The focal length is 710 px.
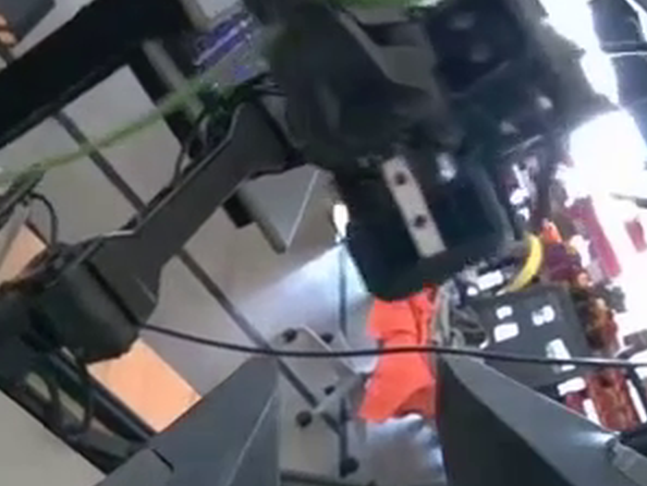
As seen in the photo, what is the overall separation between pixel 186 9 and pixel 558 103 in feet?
2.316

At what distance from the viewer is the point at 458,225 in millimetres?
291

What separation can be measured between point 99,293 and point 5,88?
660 millimetres

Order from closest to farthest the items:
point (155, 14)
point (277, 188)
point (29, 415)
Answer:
point (29, 415) → point (155, 14) → point (277, 188)

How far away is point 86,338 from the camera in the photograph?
51.0cm

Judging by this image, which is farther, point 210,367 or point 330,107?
point 210,367

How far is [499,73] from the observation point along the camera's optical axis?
312 millimetres

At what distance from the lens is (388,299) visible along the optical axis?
288mm

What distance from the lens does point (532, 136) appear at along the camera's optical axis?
1.062 ft

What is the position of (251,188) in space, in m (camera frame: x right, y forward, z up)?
(-0.106, 1.033, 0.079)

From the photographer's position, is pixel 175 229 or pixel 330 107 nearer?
pixel 330 107

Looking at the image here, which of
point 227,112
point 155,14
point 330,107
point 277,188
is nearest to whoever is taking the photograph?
point 330,107

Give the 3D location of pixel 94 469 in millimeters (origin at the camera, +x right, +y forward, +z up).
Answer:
(-198, 592, -195)

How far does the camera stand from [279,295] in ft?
10.679

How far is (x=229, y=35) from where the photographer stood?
109.3 cm

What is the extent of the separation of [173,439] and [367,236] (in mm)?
223

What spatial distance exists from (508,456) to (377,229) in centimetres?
21.7

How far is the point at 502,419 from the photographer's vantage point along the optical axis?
0.082 m

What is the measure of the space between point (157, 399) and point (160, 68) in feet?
1.513

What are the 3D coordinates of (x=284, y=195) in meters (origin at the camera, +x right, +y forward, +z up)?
(-0.064, 1.138, 0.076)

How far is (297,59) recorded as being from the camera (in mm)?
260

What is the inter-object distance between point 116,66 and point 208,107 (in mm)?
387

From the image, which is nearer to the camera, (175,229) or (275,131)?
(175,229)
